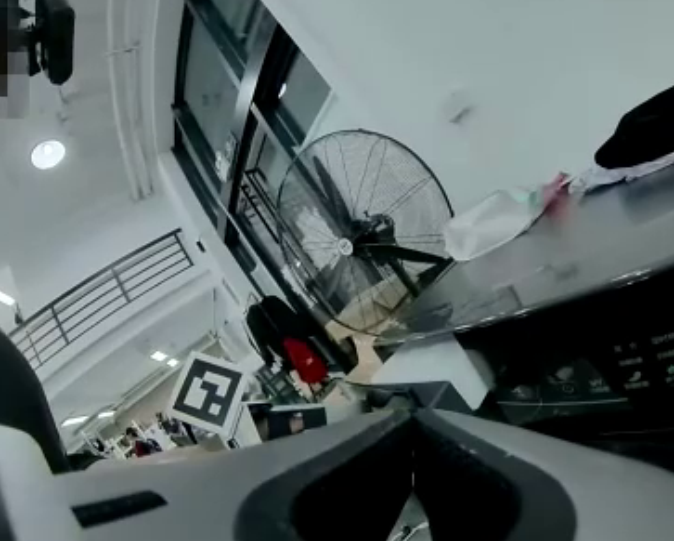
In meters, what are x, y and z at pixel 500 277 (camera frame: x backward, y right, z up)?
(-0.276, 0.181, -0.008)

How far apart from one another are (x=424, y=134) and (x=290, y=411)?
41.17 inches

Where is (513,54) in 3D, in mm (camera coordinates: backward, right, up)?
(-599, 480, 659)

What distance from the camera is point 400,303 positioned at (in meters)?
1.514

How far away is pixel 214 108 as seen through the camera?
3.197 metres

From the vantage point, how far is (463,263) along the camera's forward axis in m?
0.490

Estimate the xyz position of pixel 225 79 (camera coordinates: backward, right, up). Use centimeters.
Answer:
(-268.5, -127.1, 198.8)

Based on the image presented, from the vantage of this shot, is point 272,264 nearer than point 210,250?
Yes

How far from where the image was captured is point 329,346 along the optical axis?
11.684ft

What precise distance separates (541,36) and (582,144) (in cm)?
34.2

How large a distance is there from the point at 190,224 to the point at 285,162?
302.3 centimetres

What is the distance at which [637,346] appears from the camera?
0.347 feet

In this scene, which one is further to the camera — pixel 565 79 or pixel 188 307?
pixel 188 307

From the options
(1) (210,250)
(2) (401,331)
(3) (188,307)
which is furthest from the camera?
(3) (188,307)

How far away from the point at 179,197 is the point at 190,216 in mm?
403

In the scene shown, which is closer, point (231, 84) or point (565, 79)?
point (565, 79)

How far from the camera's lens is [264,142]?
8.397 feet

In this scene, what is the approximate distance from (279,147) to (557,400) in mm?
2518

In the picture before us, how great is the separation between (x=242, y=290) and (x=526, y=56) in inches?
179.74

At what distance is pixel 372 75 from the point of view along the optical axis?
1.022 metres

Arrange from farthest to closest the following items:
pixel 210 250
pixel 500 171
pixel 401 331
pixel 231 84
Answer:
pixel 210 250, pixel 231 84, pixel 500 171, pixel 401 331

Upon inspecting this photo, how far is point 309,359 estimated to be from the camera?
342.7cm

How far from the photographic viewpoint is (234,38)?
7.855ft
